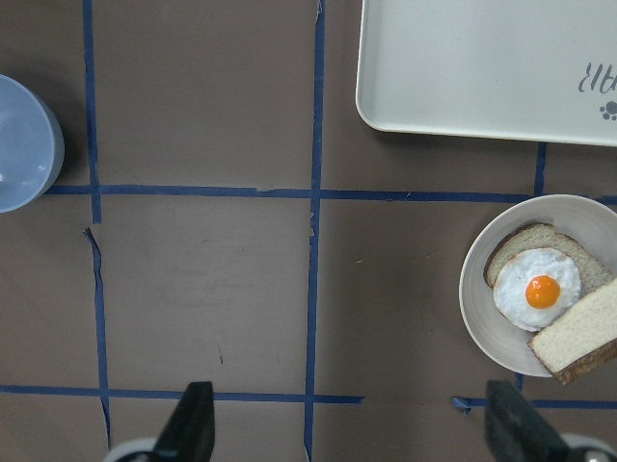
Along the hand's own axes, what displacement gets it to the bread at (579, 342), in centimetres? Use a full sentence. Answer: The gripper should go 24.9 centimetres to the right, 8.1 centimetres down and 27.1 centimetres forward.
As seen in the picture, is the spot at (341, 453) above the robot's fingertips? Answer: No.
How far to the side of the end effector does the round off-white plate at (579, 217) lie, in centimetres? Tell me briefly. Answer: About 27.0 centimetres to the right, I think.
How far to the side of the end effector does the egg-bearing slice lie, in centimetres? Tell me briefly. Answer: About 22.1 centimetres to the right, I think.
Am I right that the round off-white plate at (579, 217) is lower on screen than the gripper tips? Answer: No.
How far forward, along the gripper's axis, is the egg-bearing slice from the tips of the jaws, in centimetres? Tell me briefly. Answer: 30.7 centimetres in the pointing direction.
